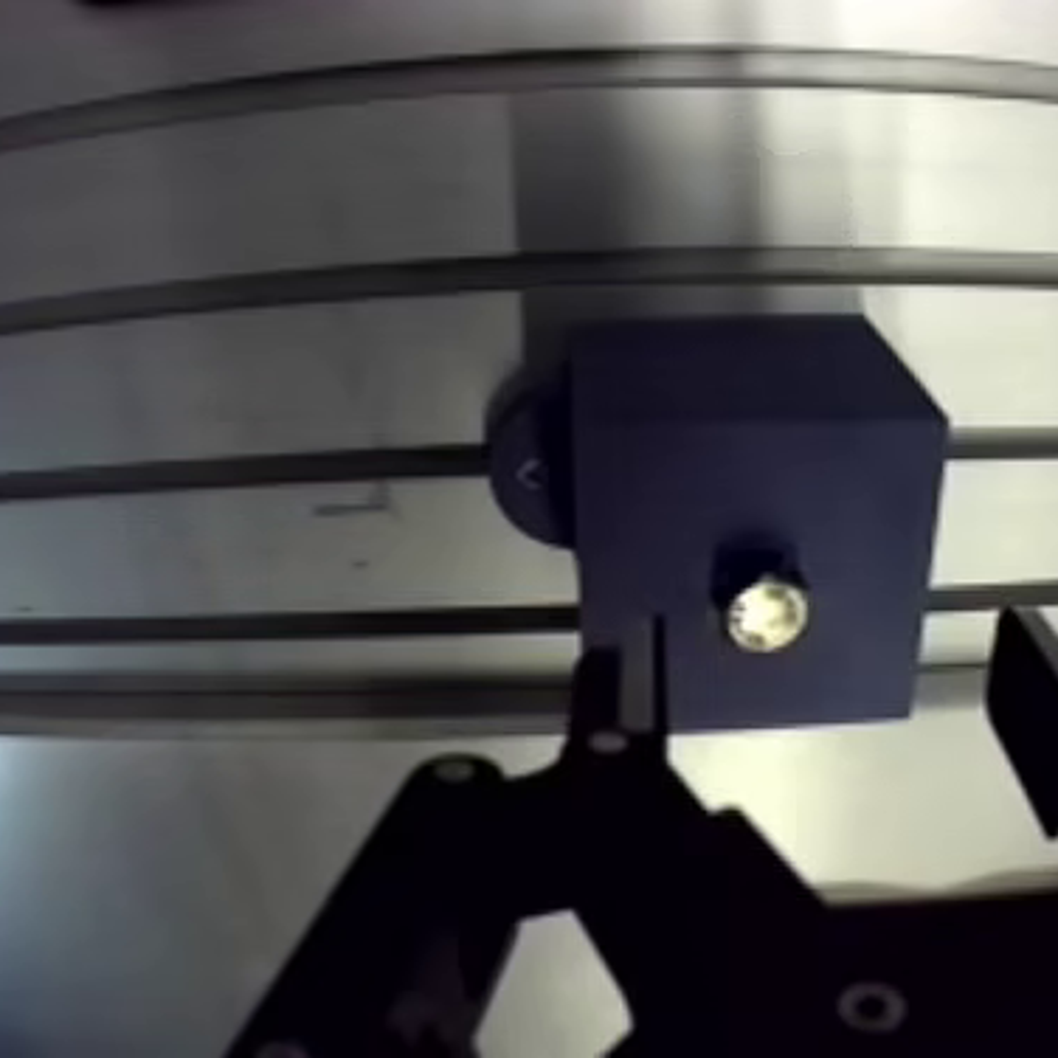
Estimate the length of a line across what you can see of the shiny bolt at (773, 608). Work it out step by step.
Real span ≈ 1.7 cm
Edges: (737, 645), (797, 585)
Span in pixels = sqrt((797 - 737)^2 + (645 - 585)^2) = 85 px
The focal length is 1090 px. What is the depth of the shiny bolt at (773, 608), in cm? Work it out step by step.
Distance from the camera = focal length * real span / span in pixels = 1090 * 1.7 / 85 = 21.8 cm
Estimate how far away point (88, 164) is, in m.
0.234
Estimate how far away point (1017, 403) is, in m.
0.281
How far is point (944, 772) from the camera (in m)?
0.332
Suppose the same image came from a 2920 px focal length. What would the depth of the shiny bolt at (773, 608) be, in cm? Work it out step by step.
Distance from the camera = focal length * real span / span in pixels = 2920 * 1.7 / 85 = 58.4 cm
